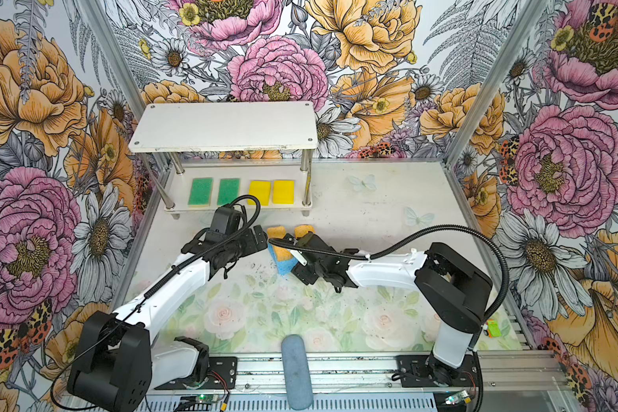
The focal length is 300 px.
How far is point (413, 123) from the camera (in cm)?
115.8
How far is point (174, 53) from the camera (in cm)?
95.0
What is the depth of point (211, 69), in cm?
98.6
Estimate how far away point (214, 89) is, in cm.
103.5
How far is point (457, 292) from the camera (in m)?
0.482
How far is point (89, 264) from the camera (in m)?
0.826
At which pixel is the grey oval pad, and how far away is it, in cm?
(296, 364), 73.6 cm
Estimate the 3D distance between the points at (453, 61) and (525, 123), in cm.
29.0
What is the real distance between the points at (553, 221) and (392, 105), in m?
0.593
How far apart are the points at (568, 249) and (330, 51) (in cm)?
83.8
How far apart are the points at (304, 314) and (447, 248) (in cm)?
47.8
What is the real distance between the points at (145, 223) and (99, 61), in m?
0.551
